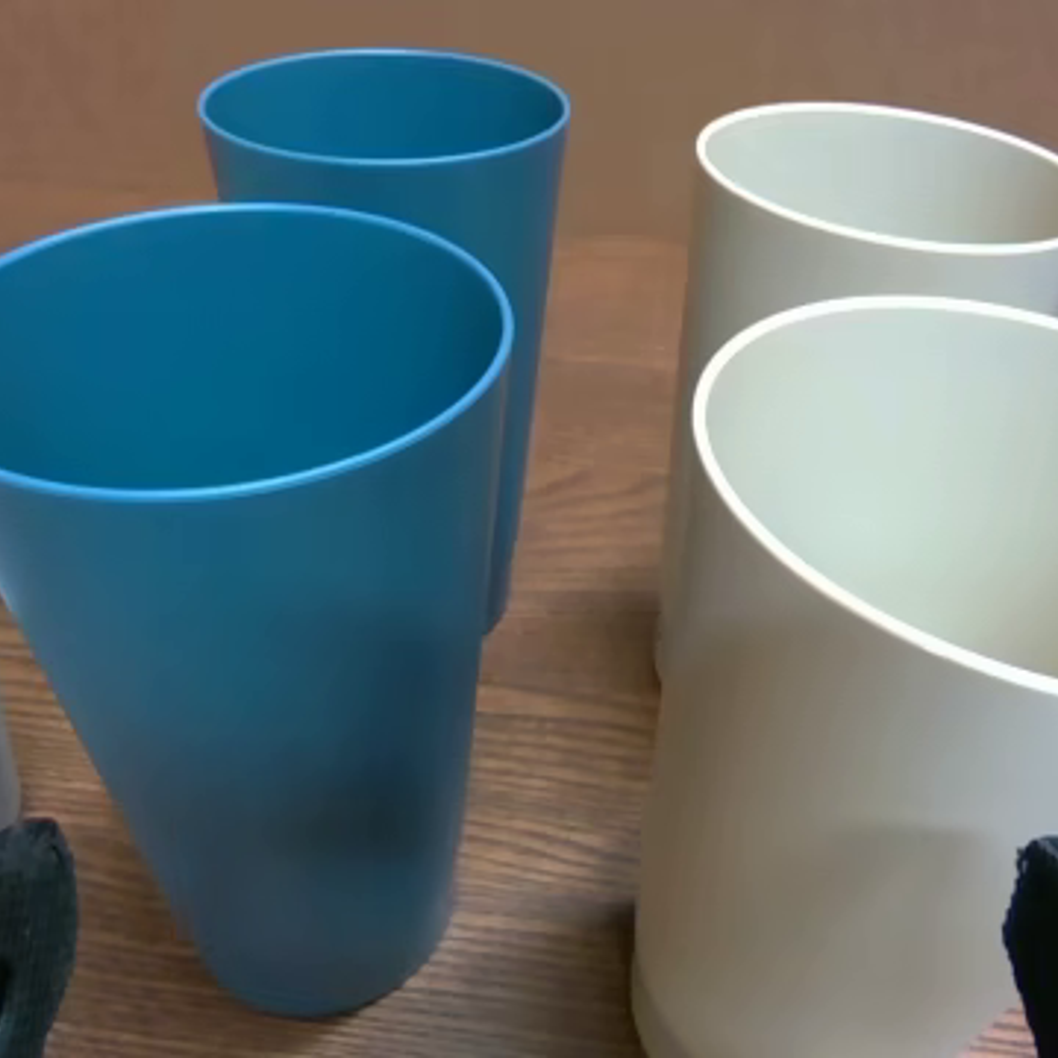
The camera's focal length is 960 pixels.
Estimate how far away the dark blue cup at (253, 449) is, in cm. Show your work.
Physical size ~ 13.5 cm
Edges: (125, 217), (460, 821)
Size in the image = sqrt((460 - 125)**2 + (821 - 217)**2) = 691 px
Depth = focal length * physical size / size in the image = 960 * 13.5 / 691 = 18.8 cm
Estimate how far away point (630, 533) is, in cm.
36.9
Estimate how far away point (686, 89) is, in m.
0.54
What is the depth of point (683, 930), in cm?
17.1
